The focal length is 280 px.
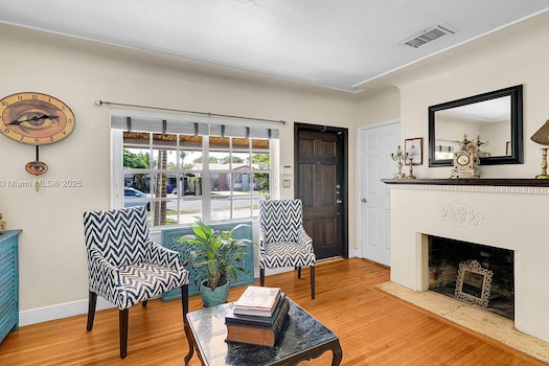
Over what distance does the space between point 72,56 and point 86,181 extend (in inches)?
45.3

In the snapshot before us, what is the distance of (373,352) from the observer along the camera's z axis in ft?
6.68

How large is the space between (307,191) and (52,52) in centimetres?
316

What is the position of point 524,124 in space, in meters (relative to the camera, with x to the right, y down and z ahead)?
(2.10, -0.49, 2.33)

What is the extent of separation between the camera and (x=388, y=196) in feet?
12.9

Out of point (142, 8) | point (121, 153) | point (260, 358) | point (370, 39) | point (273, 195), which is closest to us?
point (260, 358)

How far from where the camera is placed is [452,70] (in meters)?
2.86

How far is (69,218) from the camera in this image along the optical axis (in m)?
2.71

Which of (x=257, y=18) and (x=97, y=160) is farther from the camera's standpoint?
(x=97, y=160)

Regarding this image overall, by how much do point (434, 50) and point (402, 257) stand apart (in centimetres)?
219

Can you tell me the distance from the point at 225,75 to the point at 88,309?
8.84ft

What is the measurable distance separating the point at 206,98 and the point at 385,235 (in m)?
2.99

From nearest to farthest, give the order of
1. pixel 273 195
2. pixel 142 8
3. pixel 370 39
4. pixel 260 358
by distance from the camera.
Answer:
pixel 260 358 → pixel 142 8 → pixel 370 39 → pixel 273 195

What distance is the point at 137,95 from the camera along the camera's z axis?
9.72 ft

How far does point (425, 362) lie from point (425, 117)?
2.39 m

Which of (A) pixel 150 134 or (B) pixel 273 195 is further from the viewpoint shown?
(B) pixel 273 195

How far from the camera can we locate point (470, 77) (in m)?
2.71

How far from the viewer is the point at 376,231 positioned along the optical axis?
13.5ft

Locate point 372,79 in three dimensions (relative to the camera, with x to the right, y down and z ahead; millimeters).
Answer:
(1175, -1224, 3353)

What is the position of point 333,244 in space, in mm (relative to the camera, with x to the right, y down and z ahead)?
(905, 939, 4327)

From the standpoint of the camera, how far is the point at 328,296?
119 inches

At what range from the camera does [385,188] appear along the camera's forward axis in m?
3.99

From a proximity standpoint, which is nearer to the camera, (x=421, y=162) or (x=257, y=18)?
(x=257, y=18)
